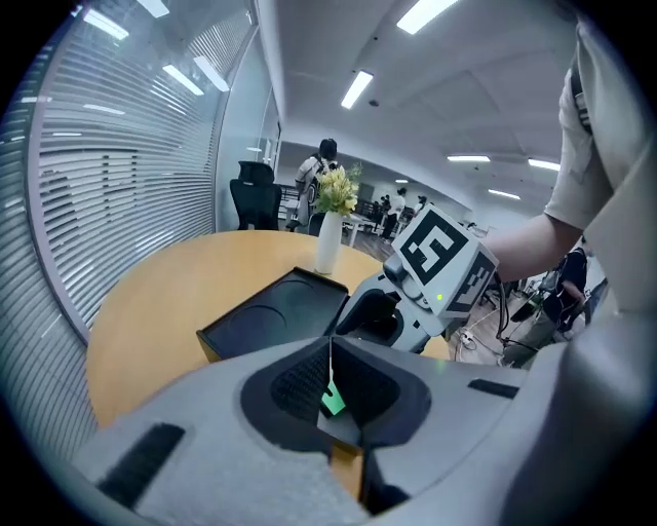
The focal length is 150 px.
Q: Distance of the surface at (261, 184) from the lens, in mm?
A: 1106 millimeters
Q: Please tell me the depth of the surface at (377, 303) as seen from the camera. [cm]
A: 22.7 centimeters
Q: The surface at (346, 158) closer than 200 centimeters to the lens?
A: No
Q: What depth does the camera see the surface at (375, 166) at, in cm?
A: 426.9 centimeters
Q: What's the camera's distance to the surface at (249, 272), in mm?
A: 465 millimeters
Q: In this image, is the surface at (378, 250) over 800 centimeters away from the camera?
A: No
